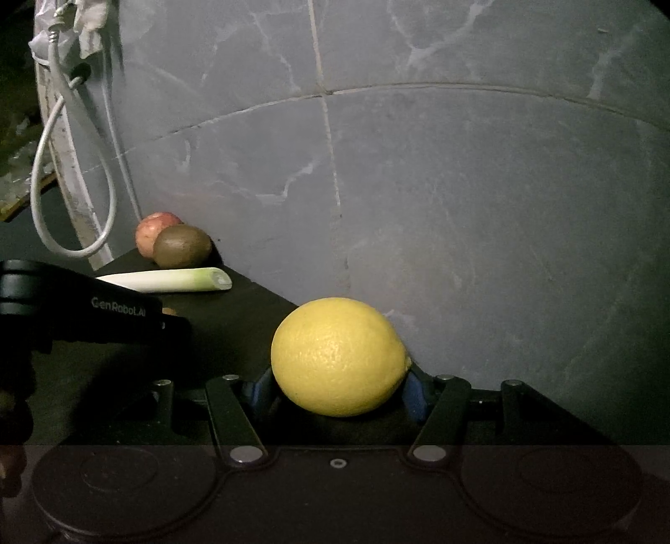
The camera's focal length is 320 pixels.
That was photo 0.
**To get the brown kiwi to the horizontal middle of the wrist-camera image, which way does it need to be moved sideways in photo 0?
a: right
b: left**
a

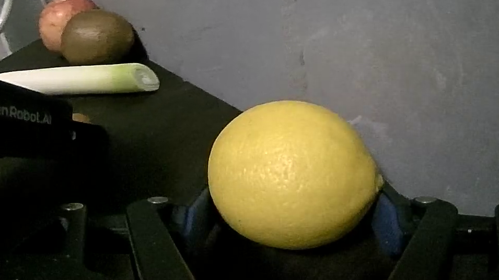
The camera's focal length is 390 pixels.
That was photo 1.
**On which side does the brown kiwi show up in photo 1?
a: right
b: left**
b

